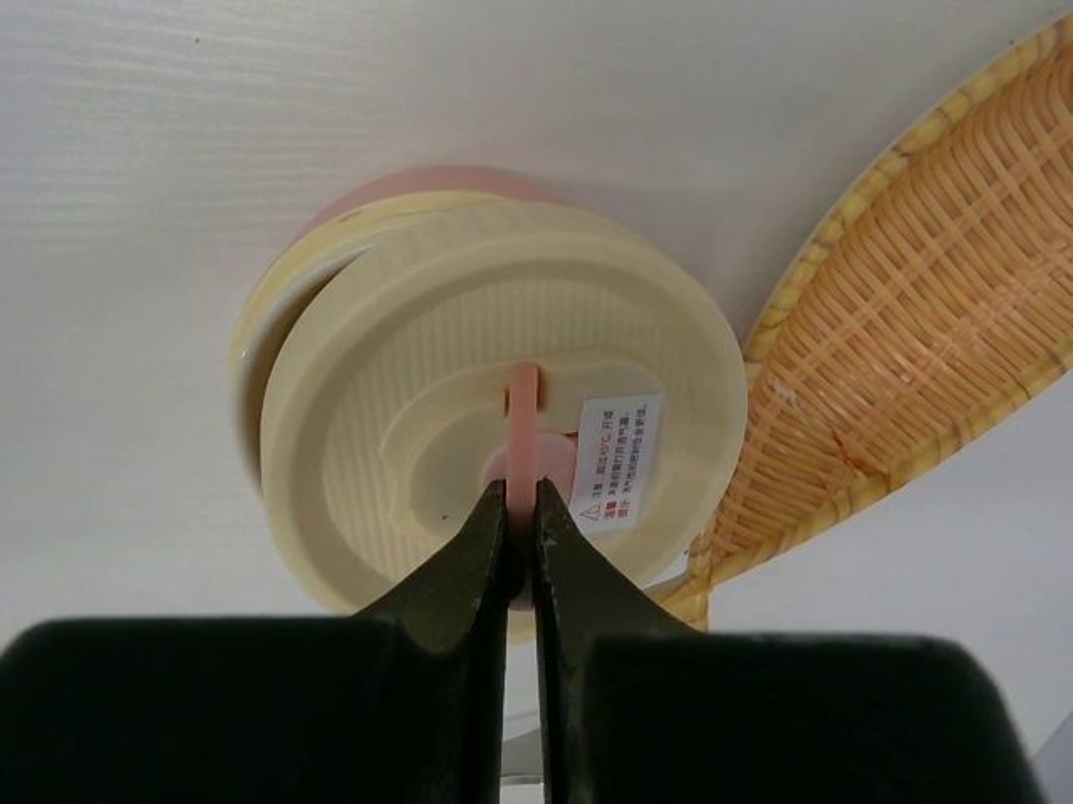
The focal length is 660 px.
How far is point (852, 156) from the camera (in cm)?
19.5
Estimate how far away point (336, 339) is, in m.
0.129
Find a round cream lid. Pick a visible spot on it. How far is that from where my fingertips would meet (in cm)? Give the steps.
Where the fingertips would meet: at (519, 497), depth ≈ 14.9 cm
Round cream lid: at (381, 417), depth ≈ 14.5 cm
Ahead = object depth - fingertip depth = 14.5 - 14.9 = -0.4 cm
Right of the fingertips ≈ -3.1 cm
Down from the fingertips ≈ -1.8 cm
Distance = √(ahead² + right² + down²) = √((-0.4)² + (-3.1)² + (-1.8)²) = 3.6 cm
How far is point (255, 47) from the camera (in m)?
0.162
